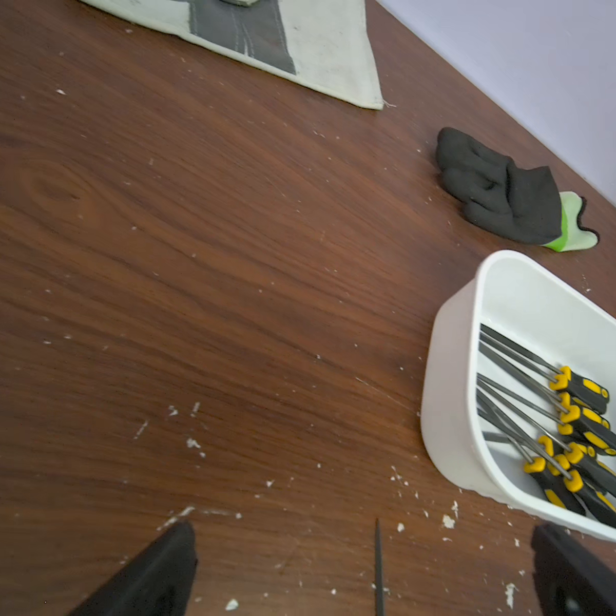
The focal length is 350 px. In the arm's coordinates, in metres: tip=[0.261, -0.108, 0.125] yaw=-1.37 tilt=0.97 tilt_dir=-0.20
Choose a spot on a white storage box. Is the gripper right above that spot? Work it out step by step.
White storage box: at (514, 298)
Going straight down, the gripper lands at: (256, 510)
Gap right in the picture ≈ 0.185 m
Gap up in the picture ≈ 0.145 m
Picture right, in the arm's axes = (cos(yaw), sin(yaw)) = (cos(-1.37), sin(-1.37)) = (0.199, -0.980)
Picture up, in the arm's axes = (-sin(yaw), cos(yaw)) = (0.980, 0.199)
Move = gap right × picture right + gap up × picture up = 0.185 × (0.199, -0.980) + 0.145 × (0.980, 0.199) = (0.179, -0.152) m
Goal = tip + move = (0.261, -0.108) + (0.179, -0.152) = (0.440, -0.260) m
Length of the move = √(0.179² + (-0.152)²) = 0.235 m
Lined up (within 0.02 m)? 0.235 ≥ 0.02, so no
